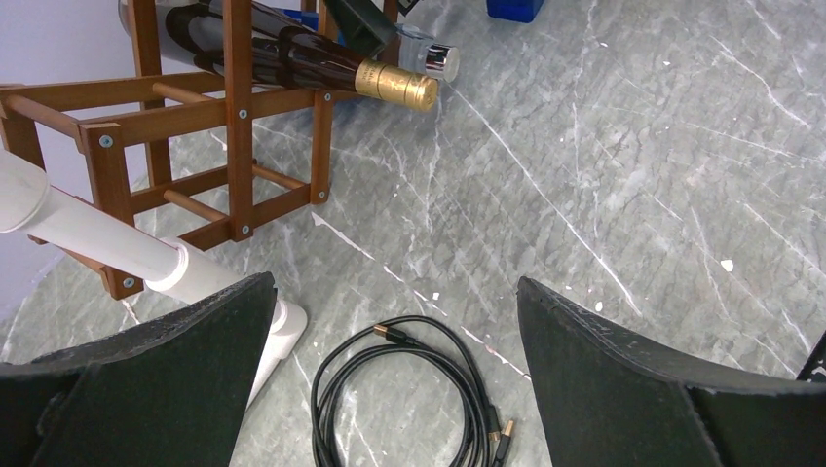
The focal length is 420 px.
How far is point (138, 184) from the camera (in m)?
0.577
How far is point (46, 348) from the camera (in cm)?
50.3
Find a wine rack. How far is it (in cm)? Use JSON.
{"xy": [32, 104], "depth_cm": 29.2}
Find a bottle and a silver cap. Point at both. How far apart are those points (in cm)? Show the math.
Bottle: pixel (299, 60), depth ≈ 36.1 cm
Silver cap: pixel (442, 53), depth ≈ 40.0 cm
Offset in the image plane ≈ 12.8 cm
Depth offset = 40.0 - 36.1 = 3.9 cm
Straight-line distance = sqrt(offset in the image plane^2 + depth offset^2) = sqrt(12.8^2 + 3.9^2) = 13.4 cm
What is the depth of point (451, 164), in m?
0.449
